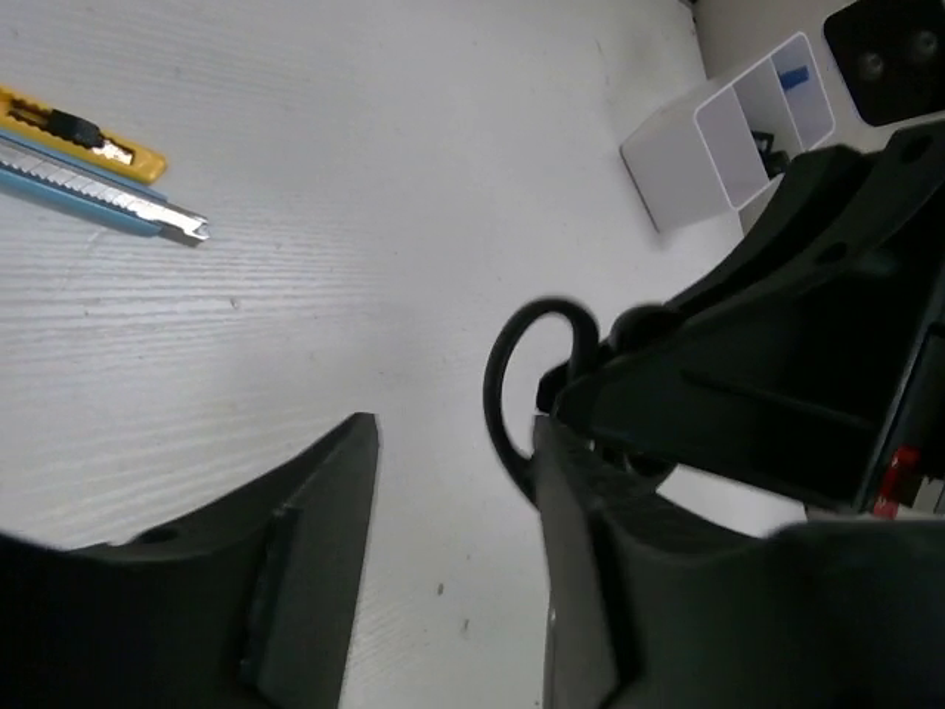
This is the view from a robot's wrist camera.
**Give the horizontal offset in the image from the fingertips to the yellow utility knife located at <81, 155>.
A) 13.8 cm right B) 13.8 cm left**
B) 13.8 cm left

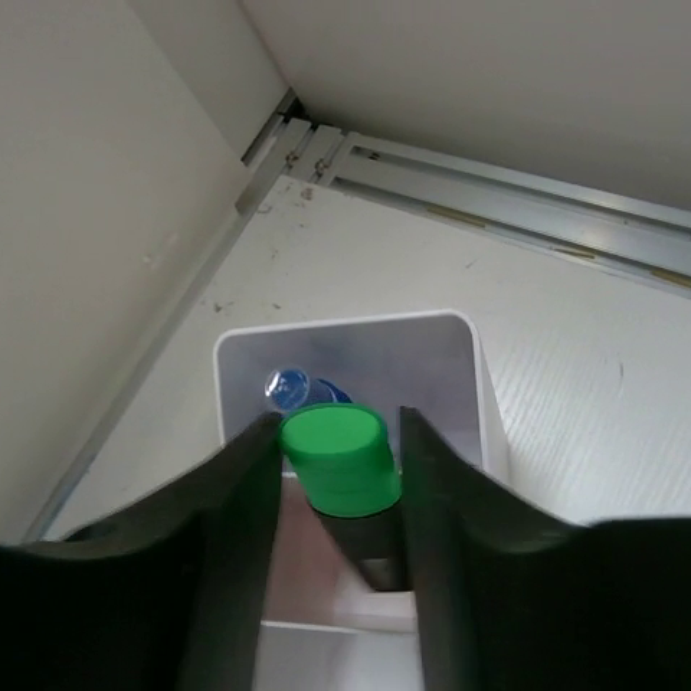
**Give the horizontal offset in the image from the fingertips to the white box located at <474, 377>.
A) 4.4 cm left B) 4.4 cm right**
B) 4.4 cm right

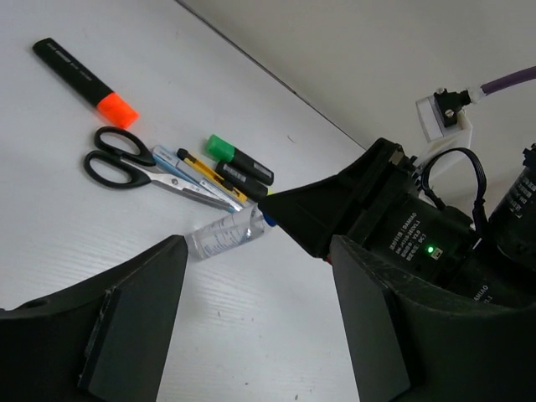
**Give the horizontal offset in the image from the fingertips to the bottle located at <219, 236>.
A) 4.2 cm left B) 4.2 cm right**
A) 4.2 cm left

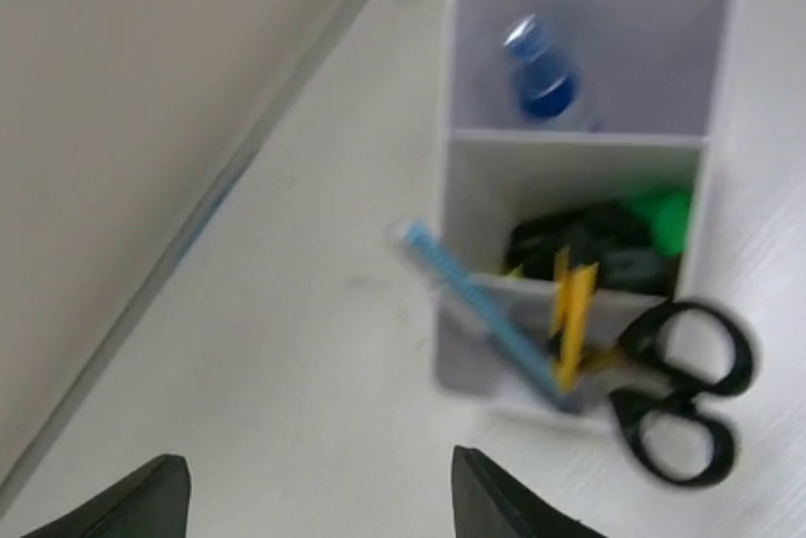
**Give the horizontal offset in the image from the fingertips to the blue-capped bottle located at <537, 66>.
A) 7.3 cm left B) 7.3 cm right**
B) 7.3 cm right

